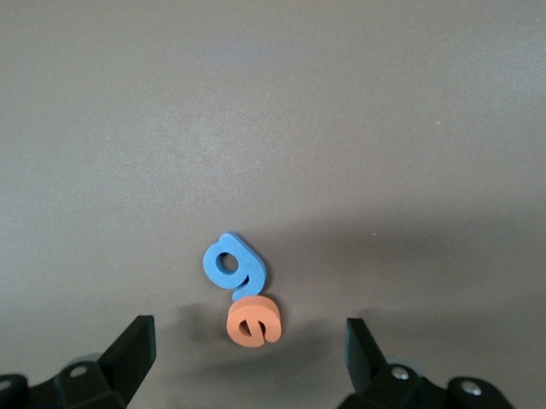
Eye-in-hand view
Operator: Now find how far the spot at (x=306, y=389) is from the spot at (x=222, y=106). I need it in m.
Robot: 0.150 m
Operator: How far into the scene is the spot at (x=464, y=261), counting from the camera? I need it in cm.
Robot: 15.9 cm
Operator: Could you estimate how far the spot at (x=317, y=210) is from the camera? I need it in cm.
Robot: 16.4 cm
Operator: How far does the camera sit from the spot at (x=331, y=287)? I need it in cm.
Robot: 16.5 cm
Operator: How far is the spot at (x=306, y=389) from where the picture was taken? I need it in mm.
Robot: 167 mm
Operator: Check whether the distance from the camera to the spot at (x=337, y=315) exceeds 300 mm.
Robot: no
